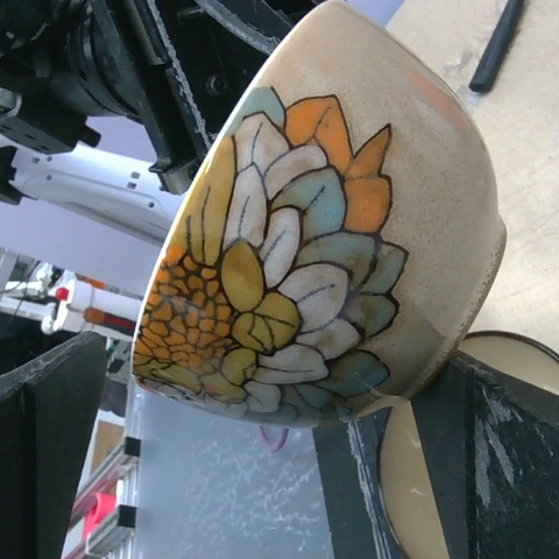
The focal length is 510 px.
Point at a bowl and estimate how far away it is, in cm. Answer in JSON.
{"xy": [334, 249], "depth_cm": 9.3}
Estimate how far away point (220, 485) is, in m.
0.550
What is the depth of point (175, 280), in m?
0.095
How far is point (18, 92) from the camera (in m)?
0.254
